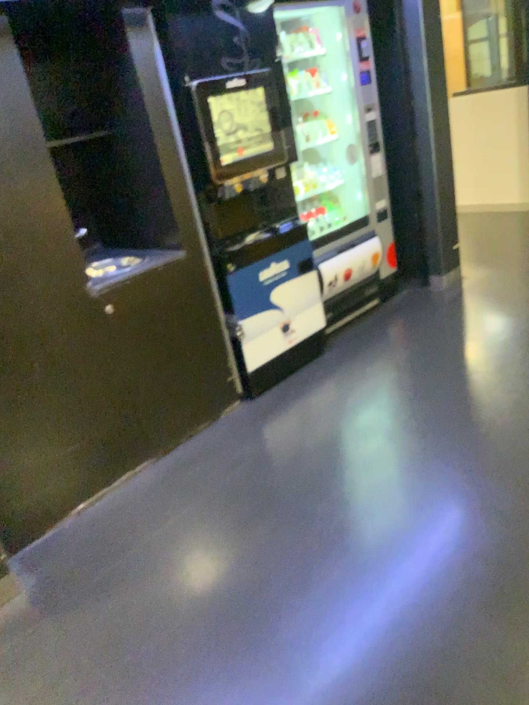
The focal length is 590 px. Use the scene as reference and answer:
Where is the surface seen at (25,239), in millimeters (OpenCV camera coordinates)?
(-860, -380, 2145)

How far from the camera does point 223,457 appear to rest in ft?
8.54

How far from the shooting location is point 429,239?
3.93 m

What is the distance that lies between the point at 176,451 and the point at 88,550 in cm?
65

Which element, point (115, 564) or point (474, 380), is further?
point (474, 380)

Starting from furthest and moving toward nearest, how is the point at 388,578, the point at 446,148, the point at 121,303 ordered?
the point at 446,148 > the point at 121,303 > the point at 388,578

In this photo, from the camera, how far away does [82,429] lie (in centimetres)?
242

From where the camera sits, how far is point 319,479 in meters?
2.32

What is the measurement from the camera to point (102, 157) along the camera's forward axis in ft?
9.50

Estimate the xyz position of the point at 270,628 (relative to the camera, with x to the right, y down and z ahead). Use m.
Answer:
(0.02, 0.81, 1.71)

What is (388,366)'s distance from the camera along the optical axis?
3.11 meters

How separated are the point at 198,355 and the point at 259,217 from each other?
0.93 metres

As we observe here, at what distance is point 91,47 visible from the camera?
2625mm

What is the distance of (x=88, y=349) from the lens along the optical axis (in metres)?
2.39

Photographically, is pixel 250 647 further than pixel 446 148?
No

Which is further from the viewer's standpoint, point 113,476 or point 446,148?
point 446,148

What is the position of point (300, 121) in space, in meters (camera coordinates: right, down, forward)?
(0.22, -1.31, 3.49)

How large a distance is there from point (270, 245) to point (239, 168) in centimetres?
47

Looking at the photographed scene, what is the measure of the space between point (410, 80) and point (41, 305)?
8.90 ft

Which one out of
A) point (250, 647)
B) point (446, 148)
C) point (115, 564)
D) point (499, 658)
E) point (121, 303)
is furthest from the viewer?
point (446, 148)

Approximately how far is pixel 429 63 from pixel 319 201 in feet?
3.58

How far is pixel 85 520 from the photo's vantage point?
2359mm

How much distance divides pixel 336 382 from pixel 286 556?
1.25 metres
